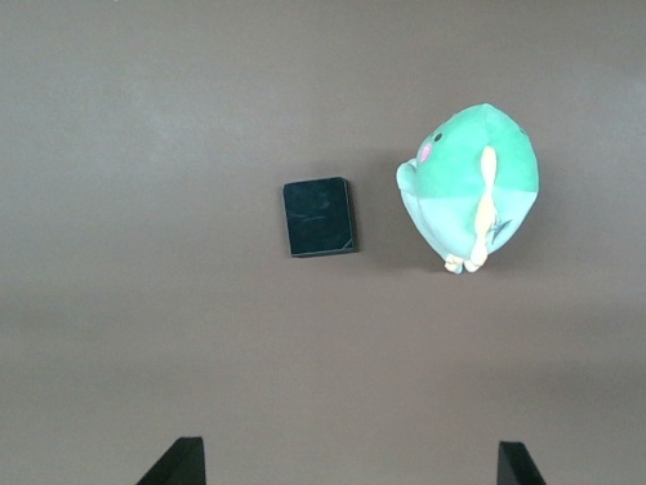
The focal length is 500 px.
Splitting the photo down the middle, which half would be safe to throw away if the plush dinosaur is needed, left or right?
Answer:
Left
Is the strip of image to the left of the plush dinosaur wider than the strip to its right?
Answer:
Yes
